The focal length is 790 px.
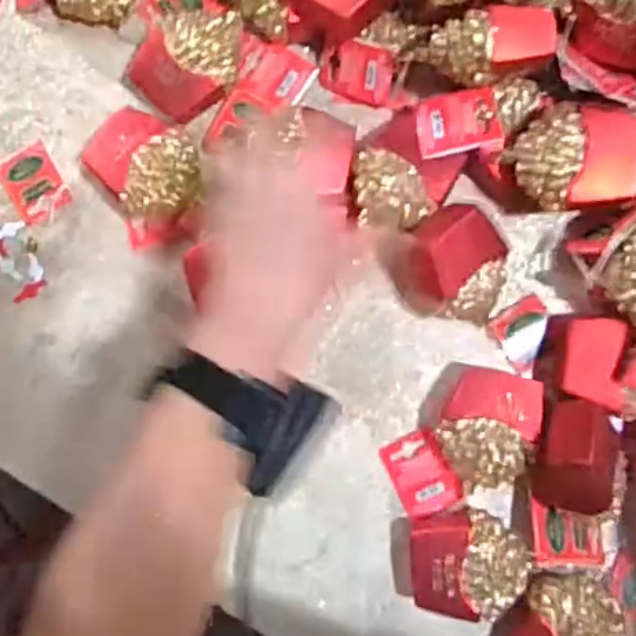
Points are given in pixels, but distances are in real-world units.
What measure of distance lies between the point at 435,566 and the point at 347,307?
19.8cm

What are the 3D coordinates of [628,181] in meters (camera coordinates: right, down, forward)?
(0.210, -0.093, 0.541)

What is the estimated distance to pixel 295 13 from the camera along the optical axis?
0.594m

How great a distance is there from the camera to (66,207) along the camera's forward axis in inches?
24.91

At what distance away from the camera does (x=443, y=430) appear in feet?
1.921

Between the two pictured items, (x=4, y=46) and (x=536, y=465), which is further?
(x=4, y=46)

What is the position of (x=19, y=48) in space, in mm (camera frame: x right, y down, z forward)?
(-246, -222, 639)

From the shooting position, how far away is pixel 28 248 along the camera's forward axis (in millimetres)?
632

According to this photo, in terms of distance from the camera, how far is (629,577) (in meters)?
0.600

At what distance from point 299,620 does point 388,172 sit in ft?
1.132

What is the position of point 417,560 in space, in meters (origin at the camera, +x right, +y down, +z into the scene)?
(0.071, 0.174, 0.581)

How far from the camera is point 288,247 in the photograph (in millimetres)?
606

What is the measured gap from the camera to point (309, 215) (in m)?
0.599

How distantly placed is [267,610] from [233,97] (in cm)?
40.2

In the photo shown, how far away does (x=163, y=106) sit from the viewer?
23.81 inches

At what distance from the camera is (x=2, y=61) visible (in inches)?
25.13

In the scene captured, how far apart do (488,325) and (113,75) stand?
0.362 metres

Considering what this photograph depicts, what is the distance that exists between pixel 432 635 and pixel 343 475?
0.134 meters

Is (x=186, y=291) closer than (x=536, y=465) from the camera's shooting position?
No

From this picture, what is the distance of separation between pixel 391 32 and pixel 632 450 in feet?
1.161
